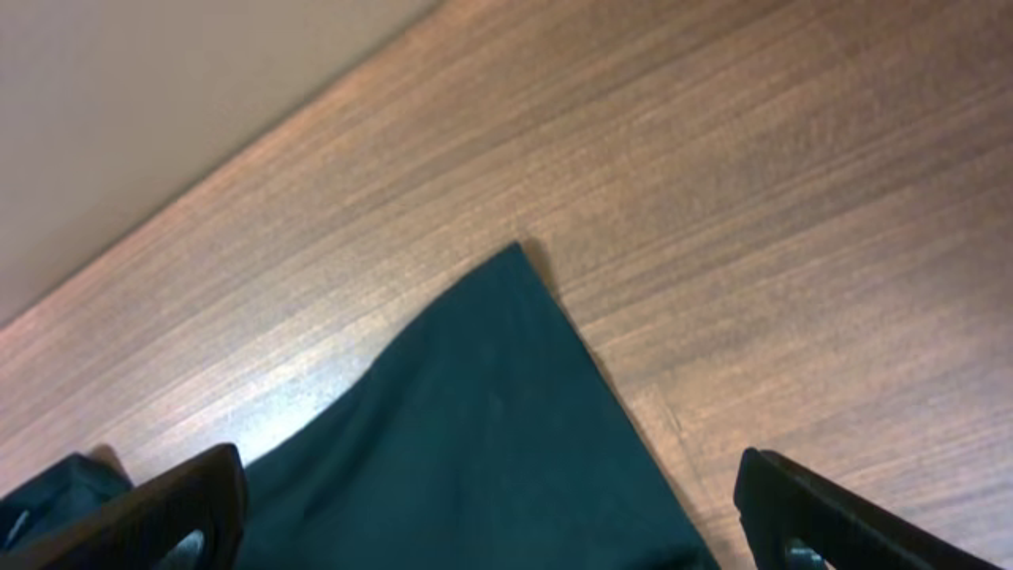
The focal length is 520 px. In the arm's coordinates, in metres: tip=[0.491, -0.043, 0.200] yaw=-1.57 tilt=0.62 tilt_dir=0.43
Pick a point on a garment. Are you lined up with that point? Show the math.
Garment: at (472, 466)
Going straight down, the gripper lands at: (608, 389)
Gap right in the image ~ -0.082 m
Gap up in the image ~ -0.048 m
Image right, in the arm's axes = (cos(yaw), sin(yaw)) = (cos(-1.57), sin(-1.57)) = (0.001, -1.000)
Image up, in the arm's axes = (-sin(yaw), cos(yaw)) = (1.000, 0.001)
Move = gap right * image right + gap up * image up = -0.082 * (0.001, -1.000) + (-0.048) * (1.000, 0.001) = (-0.048, 0.082) m
Goal = tip + move = (0.491, -0.043) + (-0.048, 0.082) = (0.443, 0.039) m
Length of the move = sqrt((-0.048)**2 + 0.082**2) = 0.095 m
Lined up (within 0.02 m)? 0.095 >= 0.02, so no
